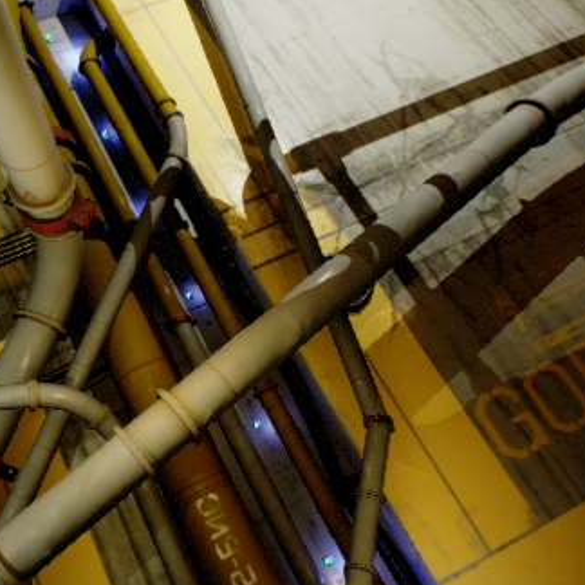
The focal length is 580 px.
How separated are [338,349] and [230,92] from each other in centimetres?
432

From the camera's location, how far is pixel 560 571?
6.28 m

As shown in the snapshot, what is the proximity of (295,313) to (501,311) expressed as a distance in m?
3.03

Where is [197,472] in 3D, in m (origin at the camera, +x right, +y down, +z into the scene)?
(-1.02, 1.89, 5.91)

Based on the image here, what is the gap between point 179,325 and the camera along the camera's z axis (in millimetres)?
6926

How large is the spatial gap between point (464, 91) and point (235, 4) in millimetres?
3826

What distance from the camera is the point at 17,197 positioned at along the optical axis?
16.8ft

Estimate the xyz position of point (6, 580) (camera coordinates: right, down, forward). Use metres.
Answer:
(-2.35, 2.37, 4.37)

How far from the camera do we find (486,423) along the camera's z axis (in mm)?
6879

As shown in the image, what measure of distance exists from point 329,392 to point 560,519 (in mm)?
2698

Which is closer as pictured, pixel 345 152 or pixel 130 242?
pixel 130 242

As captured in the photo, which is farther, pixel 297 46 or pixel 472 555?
pixel 297 46

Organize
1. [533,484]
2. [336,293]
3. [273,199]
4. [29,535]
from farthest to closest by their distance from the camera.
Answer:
1. [273,199]
2. [533,484]
3. [336,293]
4. [29,535]

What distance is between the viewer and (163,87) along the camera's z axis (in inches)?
317

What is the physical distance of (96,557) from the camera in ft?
18.5

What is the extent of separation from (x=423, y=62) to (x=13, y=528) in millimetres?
8419

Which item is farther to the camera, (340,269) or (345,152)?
(345,152)

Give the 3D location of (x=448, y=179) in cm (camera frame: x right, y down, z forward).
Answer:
(166, -124, 678)

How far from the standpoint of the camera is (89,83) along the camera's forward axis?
8.96m

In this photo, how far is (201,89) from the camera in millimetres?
8578

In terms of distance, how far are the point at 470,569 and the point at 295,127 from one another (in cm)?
596

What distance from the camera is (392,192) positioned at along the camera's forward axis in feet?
26.8

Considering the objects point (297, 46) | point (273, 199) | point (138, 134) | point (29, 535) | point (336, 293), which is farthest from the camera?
point (297, 46)
